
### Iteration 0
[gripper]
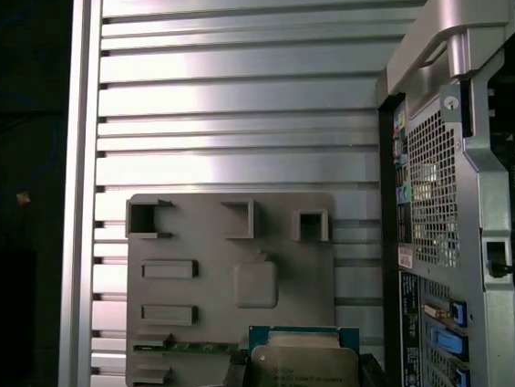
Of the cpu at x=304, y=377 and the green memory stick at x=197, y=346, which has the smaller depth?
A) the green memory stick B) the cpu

B) the cpu

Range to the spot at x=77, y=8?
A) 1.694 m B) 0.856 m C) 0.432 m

C) 0.432 m

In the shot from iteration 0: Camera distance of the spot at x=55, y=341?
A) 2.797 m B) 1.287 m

B) 1.287 m


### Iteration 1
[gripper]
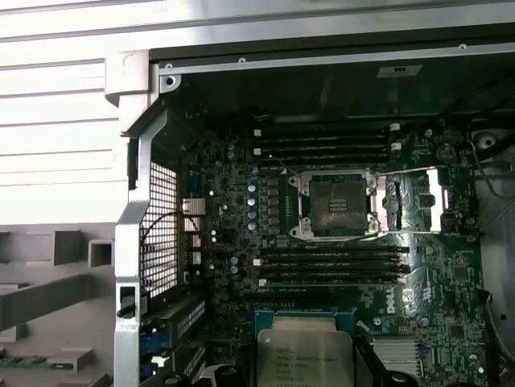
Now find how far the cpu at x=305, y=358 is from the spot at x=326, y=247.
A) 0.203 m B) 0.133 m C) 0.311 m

A) 0.203 m


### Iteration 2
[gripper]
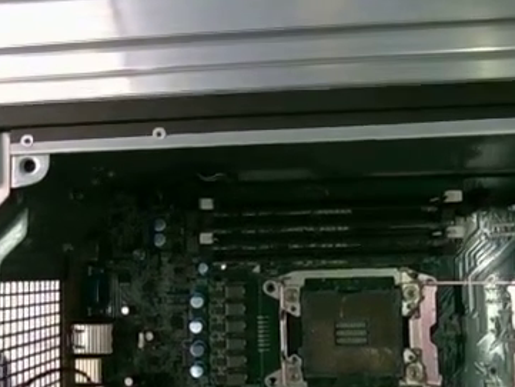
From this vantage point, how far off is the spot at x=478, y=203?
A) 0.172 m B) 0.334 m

B) 0.334 m

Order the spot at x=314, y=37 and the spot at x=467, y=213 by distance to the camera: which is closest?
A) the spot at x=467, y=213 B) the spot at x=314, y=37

A) the spot at x=467, y=213

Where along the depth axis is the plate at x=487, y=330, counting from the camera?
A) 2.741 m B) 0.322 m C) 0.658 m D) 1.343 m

B) 0.322 m

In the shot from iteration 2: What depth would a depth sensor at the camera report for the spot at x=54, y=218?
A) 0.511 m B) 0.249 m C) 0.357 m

B) 0.249 m

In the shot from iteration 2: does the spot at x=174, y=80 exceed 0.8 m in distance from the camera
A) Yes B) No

B) No

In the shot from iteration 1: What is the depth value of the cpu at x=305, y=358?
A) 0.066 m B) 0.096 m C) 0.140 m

C) 0.140 m

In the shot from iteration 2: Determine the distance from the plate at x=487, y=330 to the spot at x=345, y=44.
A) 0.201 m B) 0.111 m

A) 0.201 m

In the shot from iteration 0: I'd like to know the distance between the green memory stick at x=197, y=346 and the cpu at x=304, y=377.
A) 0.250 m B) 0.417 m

A) 0.250 m

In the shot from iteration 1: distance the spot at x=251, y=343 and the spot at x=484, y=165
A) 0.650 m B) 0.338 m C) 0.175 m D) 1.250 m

B) 0.338 m

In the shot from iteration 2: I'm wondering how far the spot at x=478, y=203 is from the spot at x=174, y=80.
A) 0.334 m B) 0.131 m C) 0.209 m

C) 0.209 m

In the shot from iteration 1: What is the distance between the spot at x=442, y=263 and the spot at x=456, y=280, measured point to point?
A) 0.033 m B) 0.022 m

B) 0.022 m

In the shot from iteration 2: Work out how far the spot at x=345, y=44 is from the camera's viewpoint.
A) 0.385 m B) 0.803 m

A) 0.385 m

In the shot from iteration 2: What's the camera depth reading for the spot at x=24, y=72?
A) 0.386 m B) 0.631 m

A) 0.386 m

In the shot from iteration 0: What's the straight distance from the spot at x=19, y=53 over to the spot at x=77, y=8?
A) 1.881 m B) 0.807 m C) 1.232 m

C) 1.232 m

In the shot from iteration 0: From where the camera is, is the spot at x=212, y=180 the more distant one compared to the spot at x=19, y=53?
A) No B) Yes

A) No

